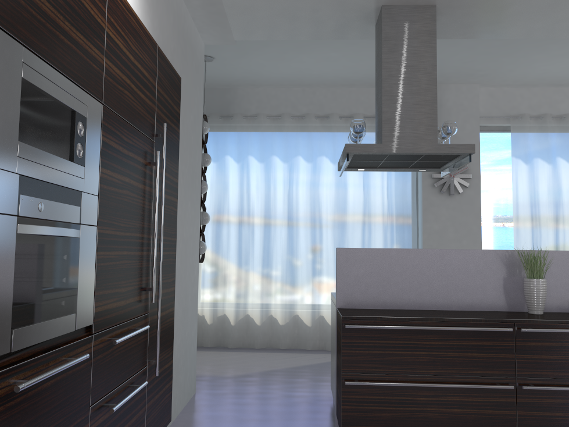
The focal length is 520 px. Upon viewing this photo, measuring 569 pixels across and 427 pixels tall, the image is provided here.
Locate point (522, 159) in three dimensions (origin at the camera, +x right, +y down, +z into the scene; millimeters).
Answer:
(3116, -703, 6768)

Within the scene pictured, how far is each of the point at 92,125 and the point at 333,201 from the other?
4853mm

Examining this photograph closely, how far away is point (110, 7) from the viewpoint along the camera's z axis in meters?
2.34

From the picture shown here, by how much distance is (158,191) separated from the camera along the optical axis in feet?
10.4

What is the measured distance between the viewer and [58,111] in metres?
2.00

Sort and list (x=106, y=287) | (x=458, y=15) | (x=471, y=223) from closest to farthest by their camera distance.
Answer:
(x=106, y=287)
(x=458, y=15)
(x=471, y=223)

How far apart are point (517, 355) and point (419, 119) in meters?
1.81

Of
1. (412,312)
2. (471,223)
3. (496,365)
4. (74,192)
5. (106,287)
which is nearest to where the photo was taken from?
(74,192)

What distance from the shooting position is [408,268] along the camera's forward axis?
3815 mm

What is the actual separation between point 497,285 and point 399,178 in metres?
3.20

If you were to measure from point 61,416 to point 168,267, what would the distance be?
1.55 meters

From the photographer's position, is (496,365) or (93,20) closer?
(93,20)

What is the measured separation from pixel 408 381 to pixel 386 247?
11.6 feet

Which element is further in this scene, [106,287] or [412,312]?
[412,312]

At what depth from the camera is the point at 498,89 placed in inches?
273

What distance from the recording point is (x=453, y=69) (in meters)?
6.27

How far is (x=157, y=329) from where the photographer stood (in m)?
3.02

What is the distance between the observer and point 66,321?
194 centimetres

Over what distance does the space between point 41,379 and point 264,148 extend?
5.44 meters

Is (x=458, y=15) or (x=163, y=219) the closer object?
(x=163, y=219)

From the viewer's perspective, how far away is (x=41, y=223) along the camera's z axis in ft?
5.72

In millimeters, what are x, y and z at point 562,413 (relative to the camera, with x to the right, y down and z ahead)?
(1738, 1249, 3247)

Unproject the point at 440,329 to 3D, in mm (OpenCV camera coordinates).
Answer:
(987, 732, 3267)
